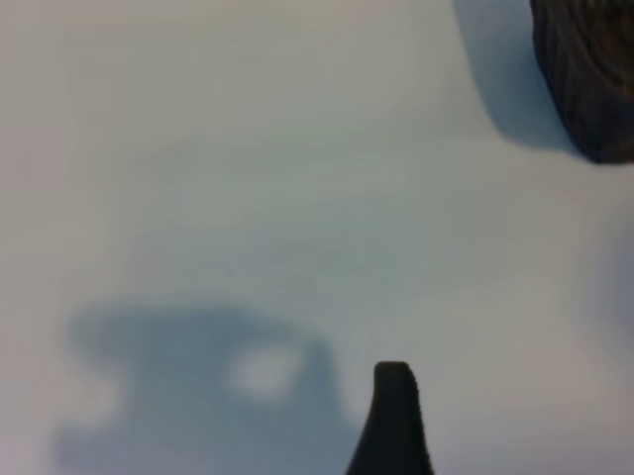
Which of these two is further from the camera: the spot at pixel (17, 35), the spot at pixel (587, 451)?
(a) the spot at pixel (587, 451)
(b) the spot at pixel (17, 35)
(b) the spot at pixel (17, 35)
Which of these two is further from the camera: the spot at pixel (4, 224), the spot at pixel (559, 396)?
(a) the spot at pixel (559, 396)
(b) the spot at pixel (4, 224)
(b) the spot at pixel (4, 224)
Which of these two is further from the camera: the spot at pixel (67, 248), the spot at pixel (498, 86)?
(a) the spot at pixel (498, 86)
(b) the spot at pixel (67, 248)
(a) the spot at pixel (498, 86)
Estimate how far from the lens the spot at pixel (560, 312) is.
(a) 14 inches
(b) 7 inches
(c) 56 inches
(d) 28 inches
(a) 14 inches
